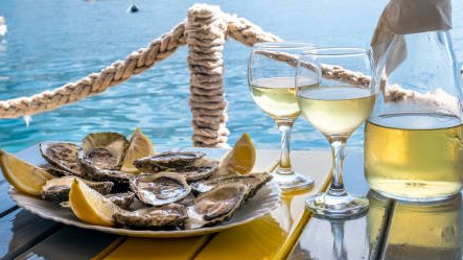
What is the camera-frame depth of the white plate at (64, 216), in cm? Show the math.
Edges: (15, 204), (281, 199)
True size across the view ~ 33.4 cm
Size in the image = sqrt((281 - 15)**2 + (204 - 199)**2) = 266 px
Focal length ~ 670 px
Depth = focal length * true size / size in the image = 670 * 33.4 / 266 = 84.1 cm
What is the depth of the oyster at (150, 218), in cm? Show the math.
Edges: (114, 221), (186, 215)
True size across the view ~ 8.4 cm
Size in the image = sqrt((186 - 114)**2 + (221 - 215)**2) = 72 px
Depth = focal length * true size / size in the image = 670 * 8.4 / 72 = 78.2 cm
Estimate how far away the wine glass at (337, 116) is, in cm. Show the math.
Edges: (334, 47), (334, 219)
True size across the view ~ 22.1 cm
Size in the image = 219 - 47 = 172 px
Depth = focal length * true size / size in the image = 670 * 22.1 / 172 = 86.1 cm
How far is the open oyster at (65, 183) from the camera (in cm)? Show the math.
Edges: (41, 193), (112, 182)
True size across the view ~ 9.7 cm
Size in the image = sqrt((112 - 41)**2 + (193 - 182)**2) = 72 px
Depth = focal length * true size / size in the image = 670 * 9.7 / 72 = 90.3 cm
